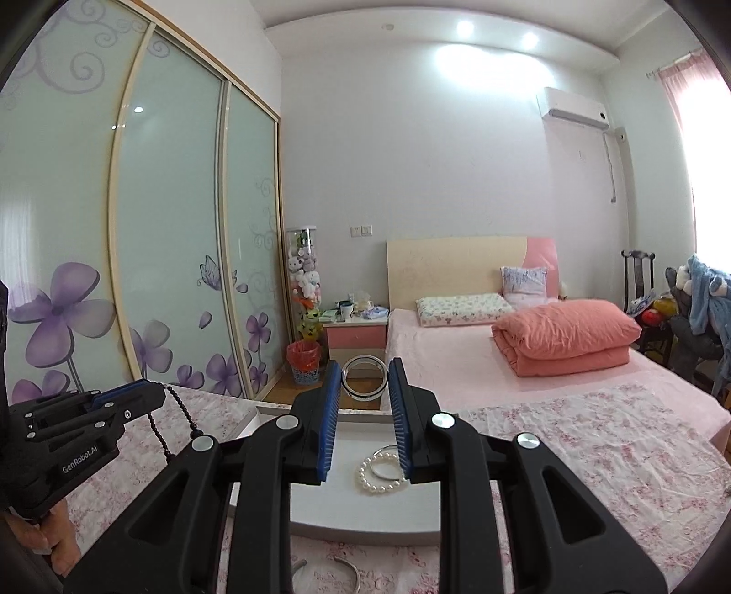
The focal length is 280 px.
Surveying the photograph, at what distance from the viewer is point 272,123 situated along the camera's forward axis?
206.3 centimetres

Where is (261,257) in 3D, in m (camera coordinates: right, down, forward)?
(-0.773, -0.289, 1.991)

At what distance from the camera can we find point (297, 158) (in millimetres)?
2231

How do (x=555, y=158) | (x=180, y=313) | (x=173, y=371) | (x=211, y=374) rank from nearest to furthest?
1. (x=173, y=371)
2. (x=180, y=313)
3. (x=211, y=374)
4. (x=555, y=158)

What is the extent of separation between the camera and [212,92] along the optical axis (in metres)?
1.210

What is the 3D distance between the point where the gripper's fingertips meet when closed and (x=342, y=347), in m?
2.004

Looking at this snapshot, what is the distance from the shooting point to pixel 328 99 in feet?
6.876

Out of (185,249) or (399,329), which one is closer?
(185,249)

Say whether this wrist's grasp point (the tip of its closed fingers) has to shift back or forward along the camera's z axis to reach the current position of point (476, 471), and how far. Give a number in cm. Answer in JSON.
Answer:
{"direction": "back", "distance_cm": 7.4}

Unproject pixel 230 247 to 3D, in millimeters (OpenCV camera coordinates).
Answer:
(-832, -302, 1583)

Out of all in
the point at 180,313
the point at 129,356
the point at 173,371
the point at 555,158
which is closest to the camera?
the point at 129,356

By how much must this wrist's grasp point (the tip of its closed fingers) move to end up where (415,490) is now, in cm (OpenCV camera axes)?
(5.9, 19.5, 14.7)

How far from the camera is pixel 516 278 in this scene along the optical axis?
199.3 cm

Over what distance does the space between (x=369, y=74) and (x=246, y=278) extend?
6.917 feet

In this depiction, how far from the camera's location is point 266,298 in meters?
2.058

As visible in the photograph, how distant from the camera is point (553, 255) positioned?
79.79 inches

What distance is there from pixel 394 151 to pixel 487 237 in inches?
41.34

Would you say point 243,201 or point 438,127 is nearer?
point 243,201

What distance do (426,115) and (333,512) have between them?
2.603 metres

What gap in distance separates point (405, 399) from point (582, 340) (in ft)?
4.143

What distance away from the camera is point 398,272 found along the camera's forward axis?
2226 mm

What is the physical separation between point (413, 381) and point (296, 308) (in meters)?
1.365

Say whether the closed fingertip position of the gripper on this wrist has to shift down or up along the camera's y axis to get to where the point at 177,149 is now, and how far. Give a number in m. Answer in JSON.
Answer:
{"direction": "up", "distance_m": 0.785}

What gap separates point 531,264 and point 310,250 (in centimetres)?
182.9

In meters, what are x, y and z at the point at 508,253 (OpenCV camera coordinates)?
(1.180, -0.357, 2.091)

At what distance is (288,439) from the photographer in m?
0.071

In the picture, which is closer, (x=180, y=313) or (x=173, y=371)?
(x=173, y=371)
